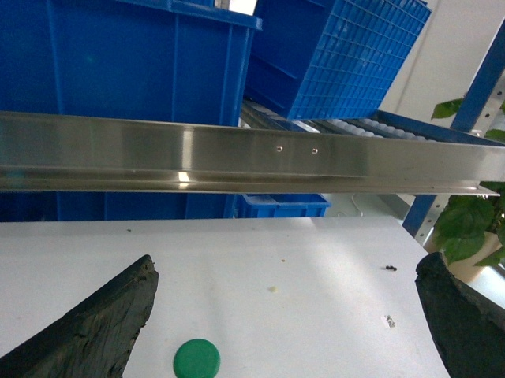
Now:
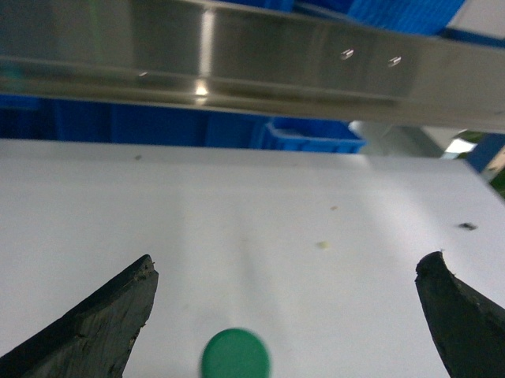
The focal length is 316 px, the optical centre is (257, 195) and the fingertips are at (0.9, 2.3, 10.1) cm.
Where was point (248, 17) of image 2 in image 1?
[208, 130]
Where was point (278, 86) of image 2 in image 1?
[234, 172]
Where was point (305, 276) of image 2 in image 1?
[257, 313]
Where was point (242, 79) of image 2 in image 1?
[207, 170]
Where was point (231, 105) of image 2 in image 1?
[201, 187]
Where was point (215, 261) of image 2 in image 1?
[187, 305]
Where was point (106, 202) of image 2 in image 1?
[102, 266]
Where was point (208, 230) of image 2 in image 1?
[183, 282]
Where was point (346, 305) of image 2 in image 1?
[288, 333]
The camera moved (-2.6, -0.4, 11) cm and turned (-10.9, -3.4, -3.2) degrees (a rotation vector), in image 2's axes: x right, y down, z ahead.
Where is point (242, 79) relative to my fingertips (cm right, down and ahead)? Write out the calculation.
Match in image 1: (207, 170)
Lens distortion: small
Without the rotation = (207, 170) rotated by (10.9, 3.4, 3.2) degrees = (228, 106)
Shift in y = 106 - 79 = 27 px
Pixels from centre = 106 - 195 = -89 px
Depth = (focal length × move down - pixels from centre × move ahead) / shift = (316 × (-0.4) - (-89) × 11) / 27 = (-126.4 - (-979)) / 27 = 852.6 / 27 = 31.6 cm
Right of the camera = (x - centre x) × depth / focal length = (242 - 257) × 31.6 / 316 = -1.5 cm
Down from the camera = (y - centre y) × depth / focal length = (79 - 195) × 31.6 / 316 = -11.6 cm
From the fingertips = (right, down, depth) - fingertips = (-1.5, -11.6, 31.6) - (0.9, 2.3, 10.1) = (-2.4, -13.9, 21.5) cm
Between the fingers? no
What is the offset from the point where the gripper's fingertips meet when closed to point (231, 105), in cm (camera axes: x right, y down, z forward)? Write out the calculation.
Match in image 1: (201, 187)
Lens distortion: small, but the point shifts too little to triangulate reliably
Depth by eye ≈ 33.1 cm
Right of the camera = (x - centre x) × depth / focal length = (231 - 257) × 33.1 / 316 = -2.7 cm
Down from the camera = (y - centre y) × depth / focal length = (105 - 195) × 33.1 / 316 = -9.4 cm
From the fingertips = (right, down, depth) - fingertips = (-2.7, -9.4, 33.1) - (0.9, 2.3, 10.1) = (-3.6, -11.7, 23.0) cm
Between the fingers? no
